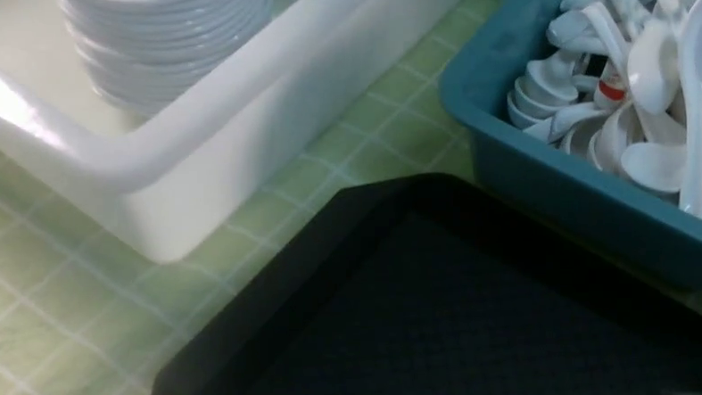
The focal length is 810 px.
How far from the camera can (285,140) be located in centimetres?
53.6

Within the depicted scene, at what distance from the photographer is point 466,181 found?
0.555m

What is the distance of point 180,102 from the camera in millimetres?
415

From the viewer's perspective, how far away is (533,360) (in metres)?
0.479

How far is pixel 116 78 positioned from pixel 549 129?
0.288m

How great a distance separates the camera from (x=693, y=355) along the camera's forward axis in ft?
1.586

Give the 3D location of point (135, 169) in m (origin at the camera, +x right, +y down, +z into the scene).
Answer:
(-0.104, -0.013, 0.394)

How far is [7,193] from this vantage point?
0.545 meters

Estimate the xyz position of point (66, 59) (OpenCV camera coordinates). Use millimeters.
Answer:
(-212, -103, 616)

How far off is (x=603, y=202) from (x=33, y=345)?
34.6 cm

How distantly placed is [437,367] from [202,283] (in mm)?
156

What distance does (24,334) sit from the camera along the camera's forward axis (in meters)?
0.484

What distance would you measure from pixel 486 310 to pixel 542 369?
5.0cm

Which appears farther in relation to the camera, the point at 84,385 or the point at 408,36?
the point at 408,36

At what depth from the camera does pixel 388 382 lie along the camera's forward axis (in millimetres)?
469

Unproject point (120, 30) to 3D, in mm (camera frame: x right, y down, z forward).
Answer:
(-138, -100, 498)

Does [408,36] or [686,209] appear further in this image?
[408,36]

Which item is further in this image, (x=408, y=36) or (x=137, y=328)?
(x=408, y=36)

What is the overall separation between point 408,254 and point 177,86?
0.187m

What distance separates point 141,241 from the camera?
1.594 ft

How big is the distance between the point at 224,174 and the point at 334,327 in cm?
11.4
